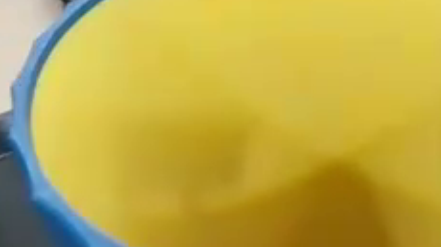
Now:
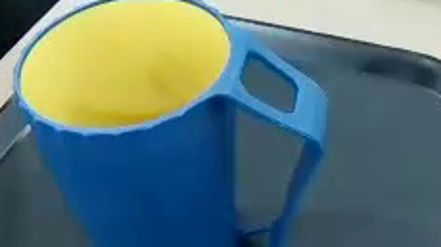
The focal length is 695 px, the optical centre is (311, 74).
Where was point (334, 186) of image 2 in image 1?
out of view
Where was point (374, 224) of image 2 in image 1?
out of view
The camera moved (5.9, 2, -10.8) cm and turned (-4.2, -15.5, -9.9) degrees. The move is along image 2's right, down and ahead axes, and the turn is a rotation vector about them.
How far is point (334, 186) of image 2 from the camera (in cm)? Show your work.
Match in image 1: out of view, so can't triangulate
Depth: about 33.7 cm
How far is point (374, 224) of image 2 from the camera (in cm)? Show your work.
Match in image 1: out of view, so can't triangulate
Depth: about 32.0 cm
